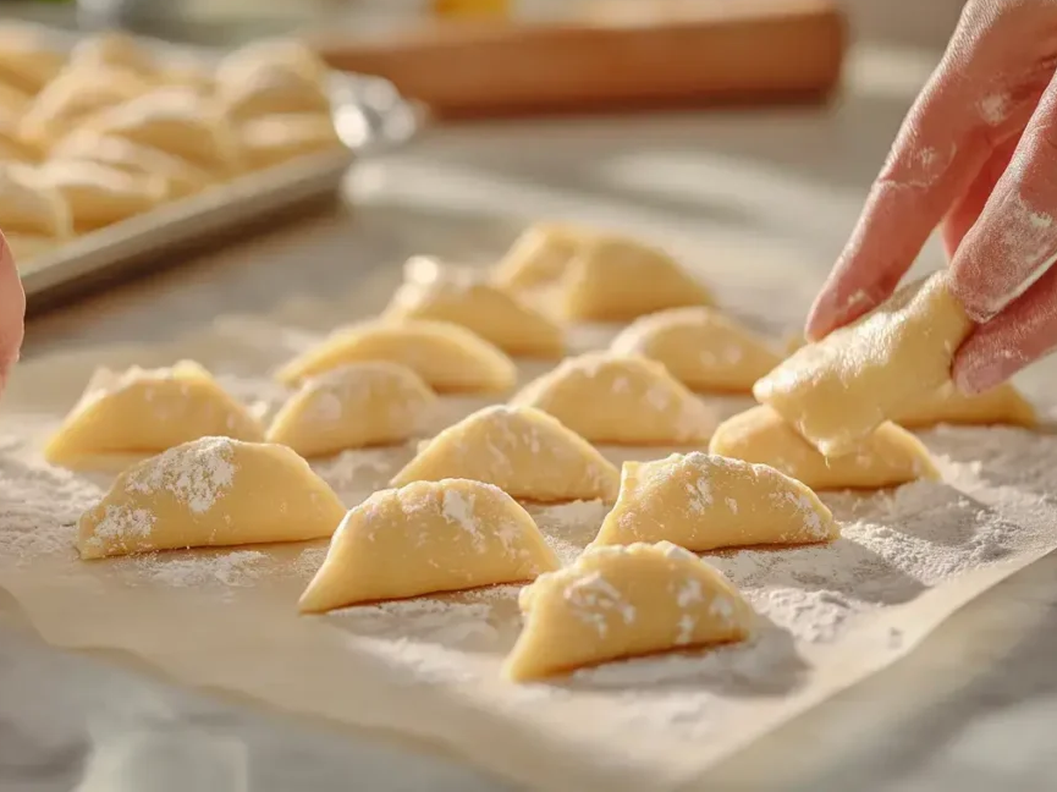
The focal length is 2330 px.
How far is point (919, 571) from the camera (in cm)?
53.6
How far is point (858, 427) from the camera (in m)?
0.580
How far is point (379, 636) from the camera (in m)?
0.508
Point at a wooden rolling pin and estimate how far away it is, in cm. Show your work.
Location: (616, 53)
Edge pixels: (331, 64), (846, 38)
Size in pixels = sqrt((846 - 331)^2 + (64 - 38)^2) = 516 px
Physical size ≈ 24.0 cm
Depth = focal length * physical size / size in pixels = 2330 * 24.0 / 516 = 108.4 cm
